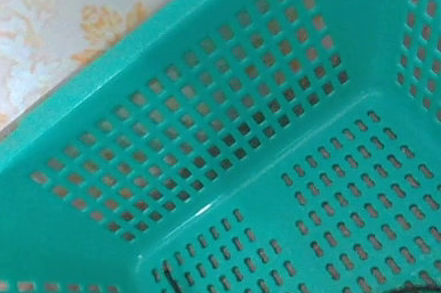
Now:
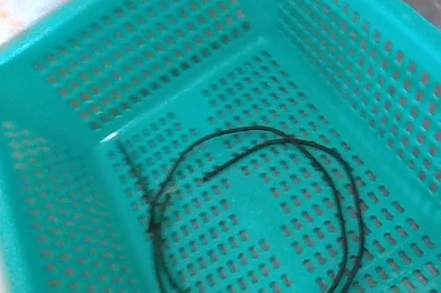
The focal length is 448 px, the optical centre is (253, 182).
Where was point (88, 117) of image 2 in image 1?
[119, 229]
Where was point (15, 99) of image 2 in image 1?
[8, 232]
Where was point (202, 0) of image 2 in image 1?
[282, 48]
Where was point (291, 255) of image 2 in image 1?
out of view
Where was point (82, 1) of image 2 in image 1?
[97, 75]
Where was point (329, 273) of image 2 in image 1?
out of view
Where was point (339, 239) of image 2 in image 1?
out of view
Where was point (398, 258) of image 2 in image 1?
out of view
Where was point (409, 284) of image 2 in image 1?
out of view
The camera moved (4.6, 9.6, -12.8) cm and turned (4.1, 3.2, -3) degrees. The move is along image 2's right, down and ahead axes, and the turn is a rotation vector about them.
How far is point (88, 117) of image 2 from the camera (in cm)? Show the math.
In image 1: (119, 229)
Lens distortion: small
Corrected for the turn = (119, 229) rotated by (-4.1, -3.2, 3) degrees = (87, 255)
Parallax in y = 255 - 117 = 138 px
Pixels from centre = 255 - 182 = 73 px
Depth = (focal length · move down - pixels from centre · move ahead) / parallax = (448 · 9.6 - 73 · (-12.8)) / 138 = (4300.8 - (-934.4)) / 138 = 5235.2 / 138 = 37.9 cm
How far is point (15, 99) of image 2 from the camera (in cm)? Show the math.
In image 1: (8, 232)
Lens distortion: small
Corrected for the turn = (8, 232) rotated by (-4.1, -3.2, 3) degrees = (-31, 253)
Parallax in y = 253 - 99 = 154 px
Pixels from centre = 253 - 182 = 71 px
Depth = (focal length · move down - pixels from centre · move ahead) / parallax = (448 · 9.6 - 71 · (-12.8)) / 154 = (4300.8 - (-908.8)) / 154 = 5209.6 / 154 = 33.8 cm
